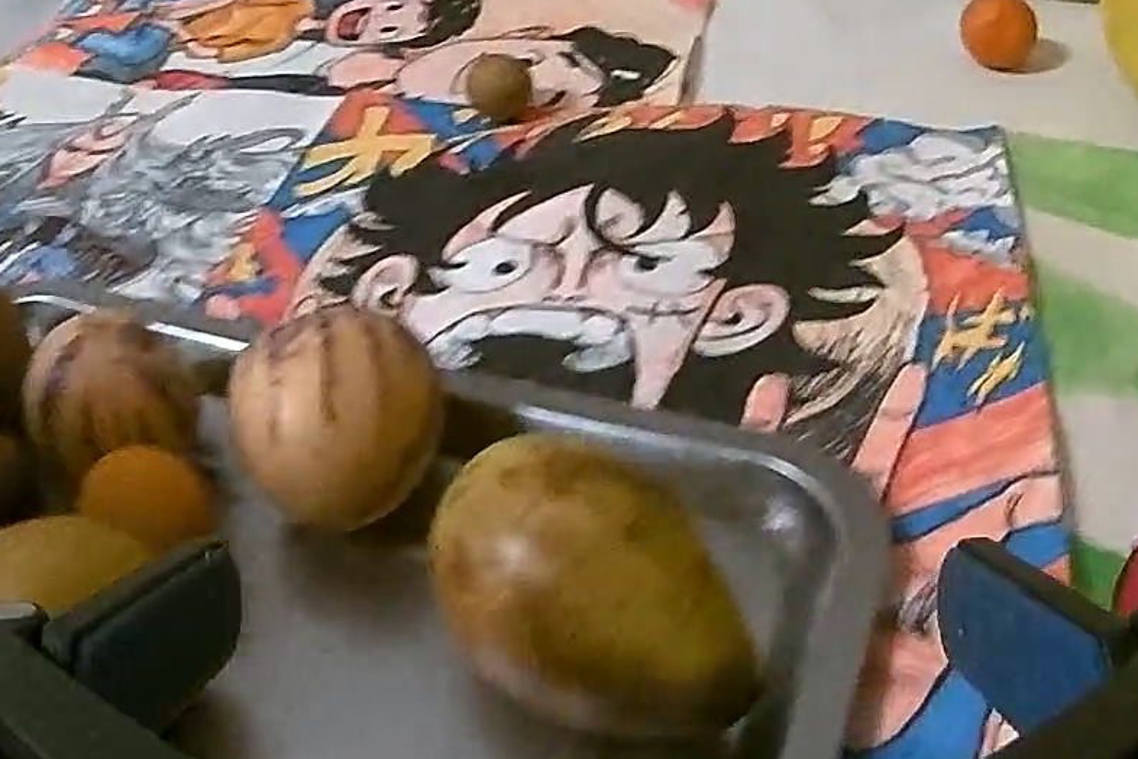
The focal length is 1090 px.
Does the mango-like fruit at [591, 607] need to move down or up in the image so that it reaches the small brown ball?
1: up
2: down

1

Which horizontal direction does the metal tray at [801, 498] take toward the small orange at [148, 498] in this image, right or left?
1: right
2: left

2

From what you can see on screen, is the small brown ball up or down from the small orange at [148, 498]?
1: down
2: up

2

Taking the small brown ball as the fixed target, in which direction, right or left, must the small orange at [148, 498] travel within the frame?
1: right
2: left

1

